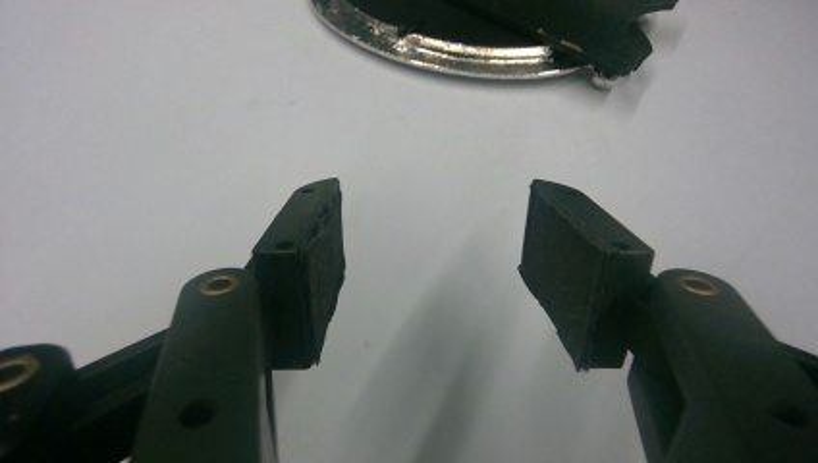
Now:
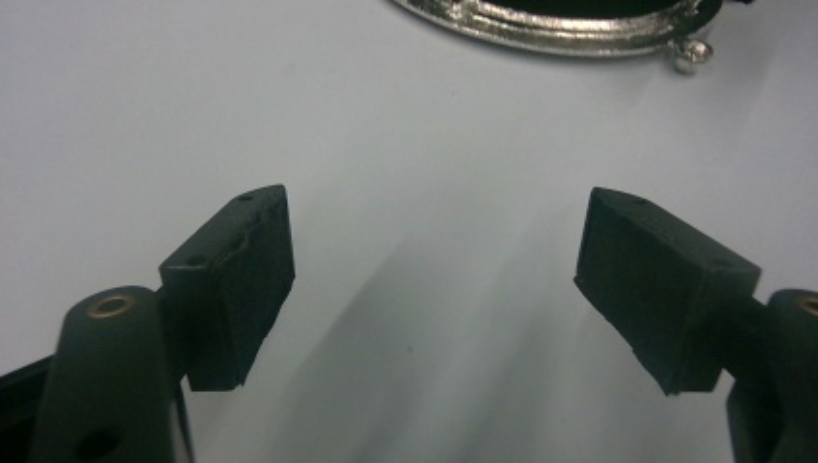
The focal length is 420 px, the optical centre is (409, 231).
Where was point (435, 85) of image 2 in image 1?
[385, 112]
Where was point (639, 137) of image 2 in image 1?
[562, 147]
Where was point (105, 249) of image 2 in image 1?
[91, 276]
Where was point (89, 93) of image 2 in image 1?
[68, 136]
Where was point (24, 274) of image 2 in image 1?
[15, 304]
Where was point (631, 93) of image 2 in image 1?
[555, 109]
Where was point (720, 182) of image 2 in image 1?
[631, 180]
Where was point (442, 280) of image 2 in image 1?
[396, 281]
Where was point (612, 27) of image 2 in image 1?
[537, 53]
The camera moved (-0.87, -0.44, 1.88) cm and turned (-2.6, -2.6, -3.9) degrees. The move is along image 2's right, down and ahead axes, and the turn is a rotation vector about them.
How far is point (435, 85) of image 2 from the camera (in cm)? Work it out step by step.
Match in image 1: (385, 112)
Lens distortion: small
With the camera's turn undone = (385, 112) rotated by (2.6, 2.6, 3.9) degrees = (413, 91)
Parallax in x = 413 - 435 = -22 px
Pixels from centre = 413 - 409 = 4 px
Depth = (focal length * move right - pixels from centre * move ahead) / parallax = (420 * (-0.87) - 4 * 1.88) / (-22) = (-365.4 - 7.52) / (-22) = -372.92 / (-22) = 17.0 cm
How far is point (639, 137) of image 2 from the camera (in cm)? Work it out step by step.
Match in image 1: (562, 147)
Lens distortion: small
With the camera's turn undone = (562, 147) rotated by (2.6, 2.6, 3.9) degrees = (592, 137)
Parallax in x = 592 - 639 = -47 px
Pixels from centre = 592 - 409 = 183 px
Depth = (focal length * move right - pixels from centre * move ahead) / parallax = (420 * (-0.87) - 183 * 1.88) / (-47) = (-365.4 - 344.04) / (-47) = -709.44 / (-47) = 15.1 cm
